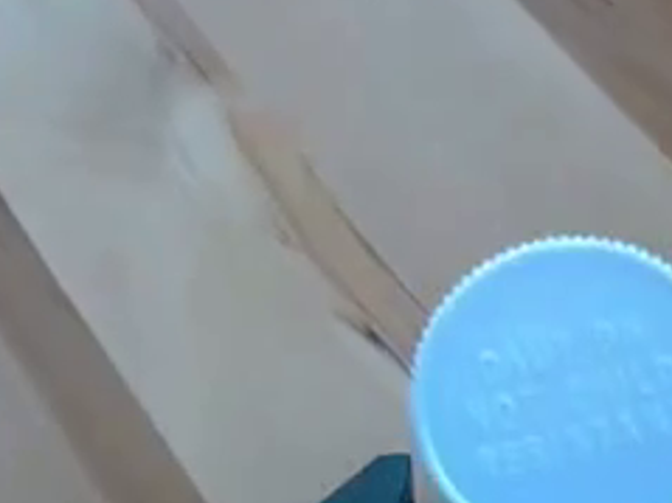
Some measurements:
How far from the camera would you say the spot at x=257, y=282 is in mm?
Answer:
149 millimetres.
Which of the spot at x=310, y=327 and the spot at x=4, y=136 is at the greater distance from the camera?
Answer:
The spot at x=4, y=136.
How far does the spot at x=178, y=125 lie from the point of view of this shot in mm?
Answer:
162 millimetres.
How far apart, point to point, are the spot at x=4, y=136 and the spot at x=172, y=262 in mm?
Answer:
41 millimetres.
